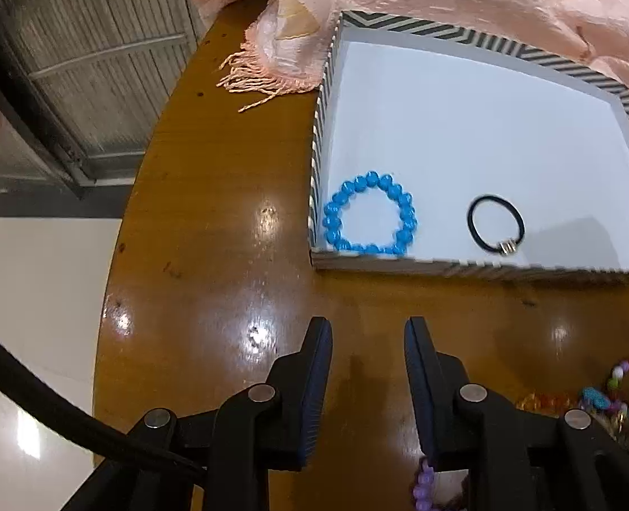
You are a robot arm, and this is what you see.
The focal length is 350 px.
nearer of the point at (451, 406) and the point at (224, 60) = The point at (451, 406)
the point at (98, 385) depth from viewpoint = 19.6 cm
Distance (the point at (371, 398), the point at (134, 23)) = 86.1 cm
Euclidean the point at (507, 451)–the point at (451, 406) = 2.1 cm
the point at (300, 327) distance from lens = 20.7 cm
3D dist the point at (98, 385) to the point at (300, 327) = 15.2 cm
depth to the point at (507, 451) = 5.3 cm
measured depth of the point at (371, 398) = 19.0 cm
